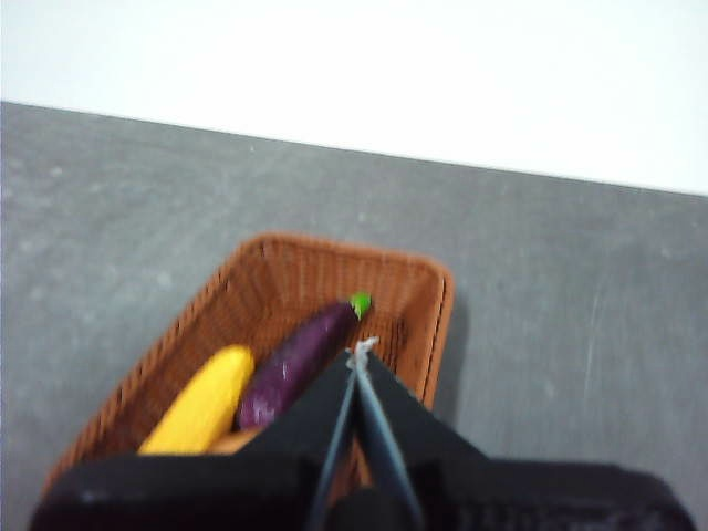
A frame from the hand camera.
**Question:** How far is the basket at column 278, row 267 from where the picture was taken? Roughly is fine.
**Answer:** Roughly 18 in.

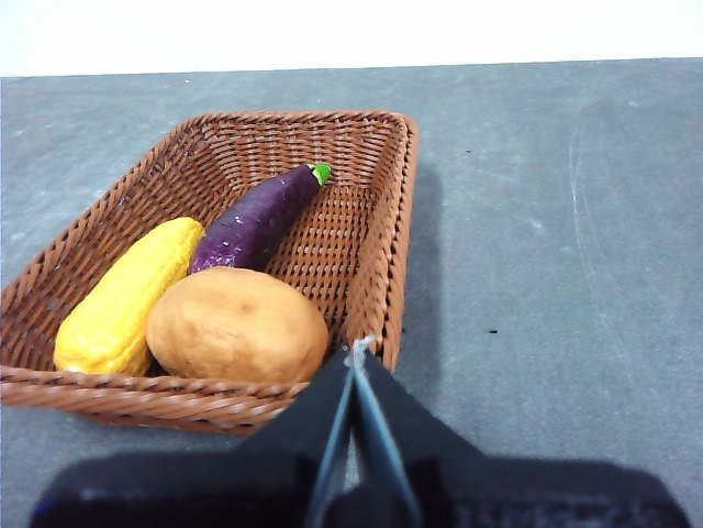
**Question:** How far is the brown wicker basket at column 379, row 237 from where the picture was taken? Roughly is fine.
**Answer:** Roughly 11 in.

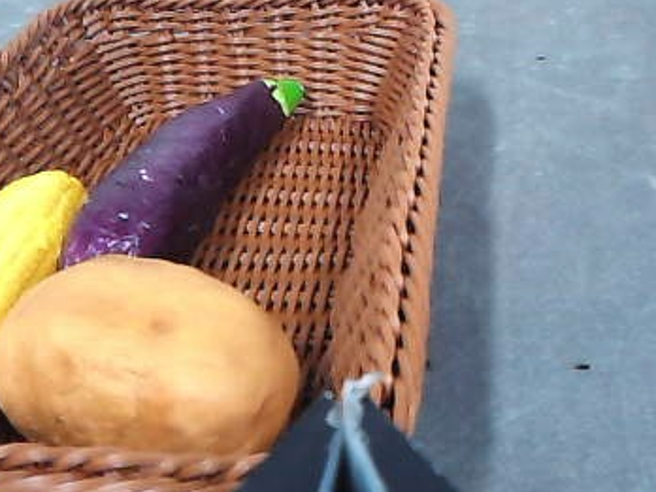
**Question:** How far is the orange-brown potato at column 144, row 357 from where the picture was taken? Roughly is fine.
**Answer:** Roughly 8 in.

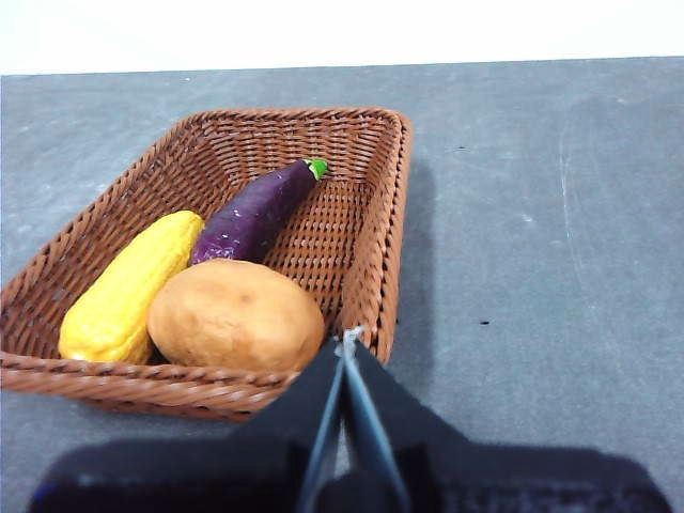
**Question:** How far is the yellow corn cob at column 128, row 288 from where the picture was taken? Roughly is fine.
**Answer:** Roughly 10 in.

